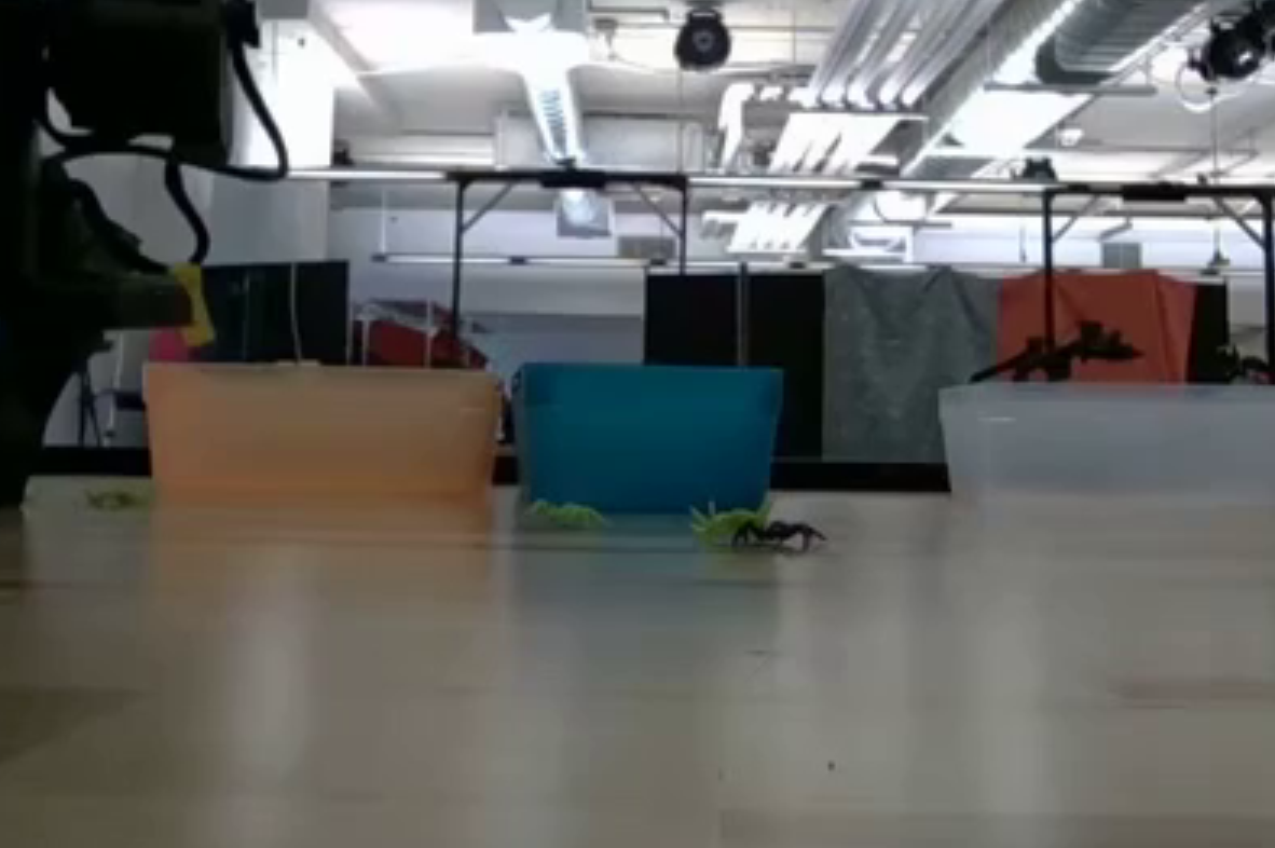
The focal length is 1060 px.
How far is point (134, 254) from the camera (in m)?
0.498
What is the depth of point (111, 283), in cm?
39.0
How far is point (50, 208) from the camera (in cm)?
45.0
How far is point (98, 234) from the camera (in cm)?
47.4
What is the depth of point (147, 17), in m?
0.425
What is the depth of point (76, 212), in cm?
46.4
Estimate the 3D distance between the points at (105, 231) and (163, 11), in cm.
10.9
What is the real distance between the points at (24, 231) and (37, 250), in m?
0.012
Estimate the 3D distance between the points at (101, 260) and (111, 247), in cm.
0.9
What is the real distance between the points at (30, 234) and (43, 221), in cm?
1.9
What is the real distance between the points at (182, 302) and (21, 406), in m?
0.078
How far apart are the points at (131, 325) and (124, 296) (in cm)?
1.2
